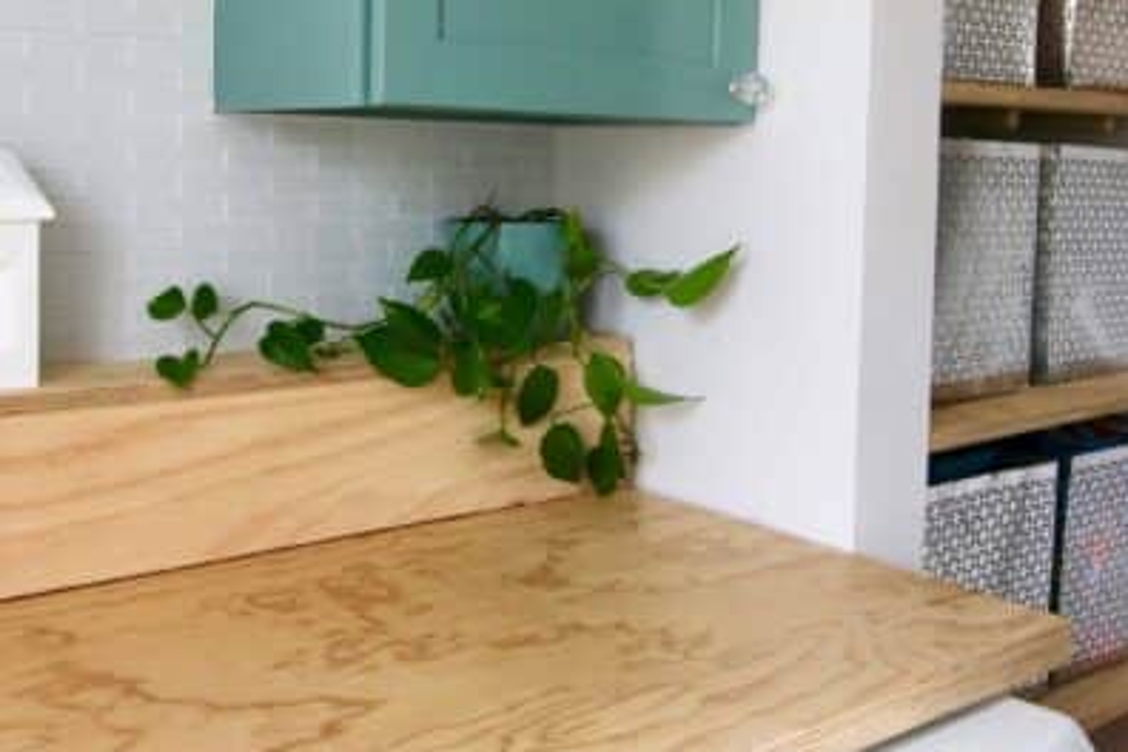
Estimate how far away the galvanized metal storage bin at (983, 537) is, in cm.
156.2
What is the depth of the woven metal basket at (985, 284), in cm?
156.3
